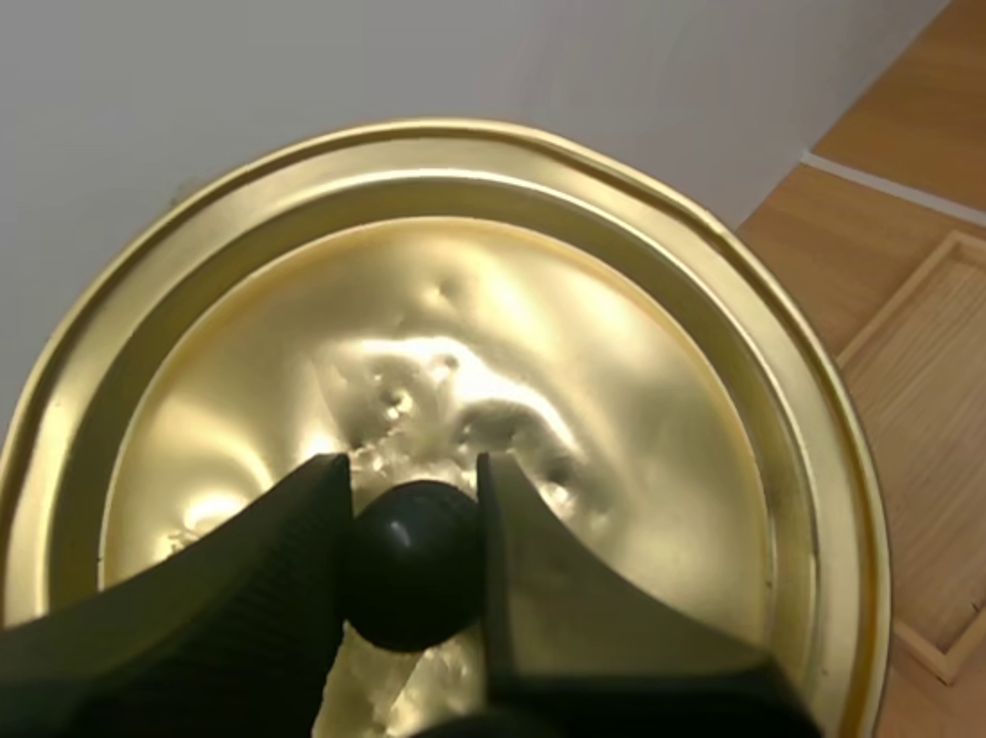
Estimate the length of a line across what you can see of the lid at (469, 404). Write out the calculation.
Physical span ≈ 16.0 cm
Edge pixels: (43, 355), (866, 451)
Apparent span = sqrt((866 - 43)^2 + (451 - 355)^2) = 829 px
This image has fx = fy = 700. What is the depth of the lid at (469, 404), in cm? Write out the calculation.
Distance = focal length * physical span / apparent span = 700 * 16.0 / 829 = 13.5 cm
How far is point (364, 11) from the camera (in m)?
0.33
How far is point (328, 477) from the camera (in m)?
0.11
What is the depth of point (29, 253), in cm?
28.7
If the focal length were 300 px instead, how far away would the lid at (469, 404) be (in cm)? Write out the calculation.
Distance = focal length * physical span / apparent span = 300 * 16.0 / 829 = 5.8 cm
